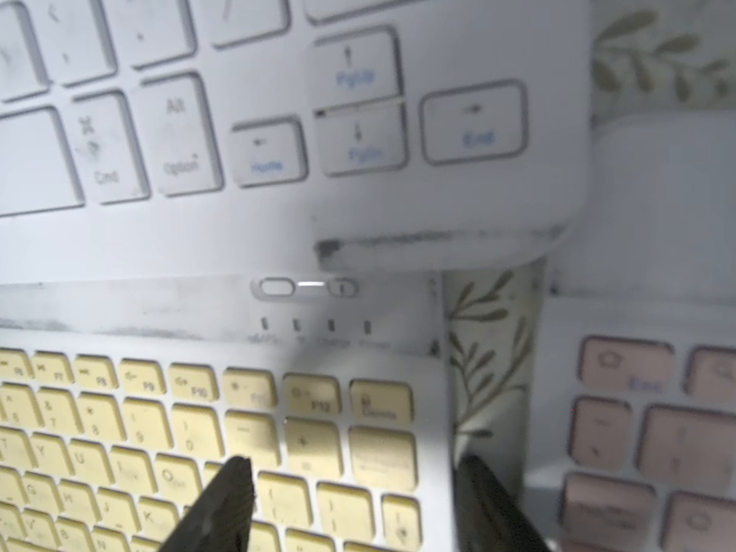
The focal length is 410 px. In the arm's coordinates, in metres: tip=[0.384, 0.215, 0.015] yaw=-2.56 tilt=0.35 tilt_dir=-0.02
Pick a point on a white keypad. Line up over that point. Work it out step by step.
White keypad: at (172, 51)
Going straight down, the gripper lands at: (363, 474)
Offset right in the picture ≈ -0.034 m
Offset up in the picture ≈ 0.087 m
Picture right, in the arm's axes = (cos(yaw), sin(yaw)) = (cos(-2.56), sin(-2.56)) = (-0.836, -0.549)
Picture up, in the arm's axes = (-sin(yaw), cos(yaw)) = (0.549, -0.836)
Move = offset right · picture right + offset up · picture up = -0.034 · (-0.836, -0.549) + 0.087 · (0.549, -0.836) = (0.076, -0.054) m
Target = tip + move = (0.384, 0.215) + (0.076, -0.054) = (0.460, 0.161) m
Distance to move = √(0.076² + (-0.054)²) = 0.093 m
Lined up before the move (within 0.02 m)? 0.093 ≥ 0.02, so no
